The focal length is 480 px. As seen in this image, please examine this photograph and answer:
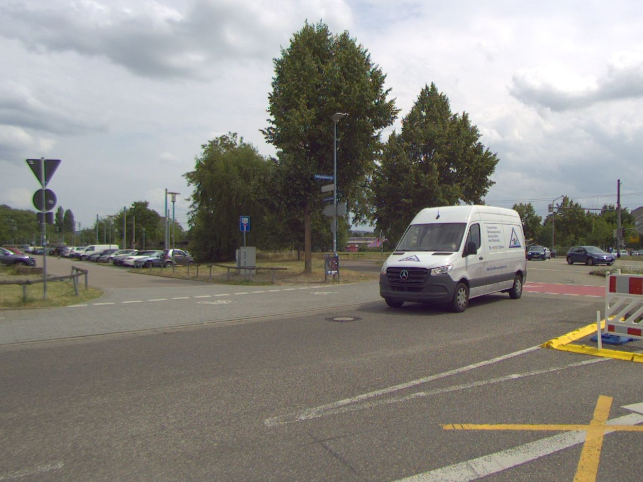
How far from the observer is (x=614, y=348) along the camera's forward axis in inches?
254

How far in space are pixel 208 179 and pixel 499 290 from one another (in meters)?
32.1

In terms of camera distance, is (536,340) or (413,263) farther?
(413,263)

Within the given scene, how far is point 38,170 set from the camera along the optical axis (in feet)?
43.1

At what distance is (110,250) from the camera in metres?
53.5

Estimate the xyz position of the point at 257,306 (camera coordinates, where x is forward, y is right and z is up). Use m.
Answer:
(11.66, -1.52, -1.52)

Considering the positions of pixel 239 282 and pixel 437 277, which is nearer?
pixel 437 277

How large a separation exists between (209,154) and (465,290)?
36.5m

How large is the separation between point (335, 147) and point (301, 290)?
9.39m

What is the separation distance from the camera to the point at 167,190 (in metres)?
30.0

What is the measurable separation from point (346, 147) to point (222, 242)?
89.1 feet

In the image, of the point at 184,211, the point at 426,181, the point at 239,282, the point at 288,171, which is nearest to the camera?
the point at 239,282

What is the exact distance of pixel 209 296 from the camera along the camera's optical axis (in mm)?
13797

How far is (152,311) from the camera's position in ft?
35.7

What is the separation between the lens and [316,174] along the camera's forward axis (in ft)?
66.8

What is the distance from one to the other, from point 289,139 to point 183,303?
10.8 m

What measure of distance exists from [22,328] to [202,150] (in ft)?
123

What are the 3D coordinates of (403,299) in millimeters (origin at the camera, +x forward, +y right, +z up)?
(12373, 2148, -1459)

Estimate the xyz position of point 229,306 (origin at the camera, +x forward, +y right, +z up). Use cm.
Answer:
(1156, -218, -150)

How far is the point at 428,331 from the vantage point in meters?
8.00

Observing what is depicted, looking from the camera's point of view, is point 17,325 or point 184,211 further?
point 184,211

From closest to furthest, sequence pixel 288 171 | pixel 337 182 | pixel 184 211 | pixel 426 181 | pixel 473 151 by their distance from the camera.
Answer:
pixel 288 171, pixel 337 182, pixel 426 181, pixel 473 151, pixel 184 211

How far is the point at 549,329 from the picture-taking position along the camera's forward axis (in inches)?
320
